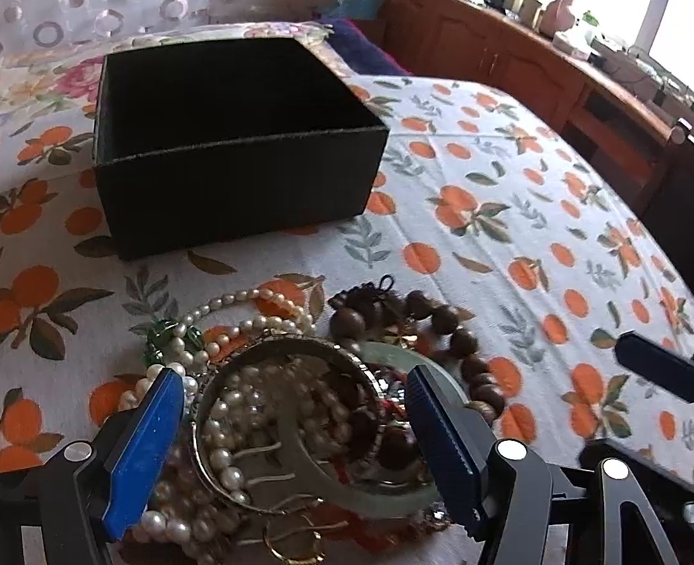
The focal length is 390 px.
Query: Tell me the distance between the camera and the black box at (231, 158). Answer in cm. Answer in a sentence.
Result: Along the camera's viewing axis, the black box at (231, 158) is 14.0 cm out.
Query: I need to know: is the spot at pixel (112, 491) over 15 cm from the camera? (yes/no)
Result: No.
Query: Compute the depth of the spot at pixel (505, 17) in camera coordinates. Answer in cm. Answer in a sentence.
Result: The camera sees the spot at pixel (505, 17) at a depth of 123.1 cm.
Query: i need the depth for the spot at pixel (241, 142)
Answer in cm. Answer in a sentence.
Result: The camera sees the spot at pixel (241, 142) at a depth of 13.6 cm.
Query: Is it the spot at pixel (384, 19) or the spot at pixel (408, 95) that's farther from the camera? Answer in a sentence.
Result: Between the spot at pixel (384, 19) and the spot at pixel (408, 95), the greater distance from the camera belongs to the spot at pixel (384, 19).
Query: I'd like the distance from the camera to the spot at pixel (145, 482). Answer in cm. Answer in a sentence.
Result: In camera coordinates, the spot at pixel (145, 482) has a depth of 7.5 cm.
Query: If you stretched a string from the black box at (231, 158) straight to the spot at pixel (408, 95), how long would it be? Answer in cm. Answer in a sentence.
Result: Measured point to point, the black box at (231, 158) and the spot at pixel (408, 95) are 24.8 cm apart.
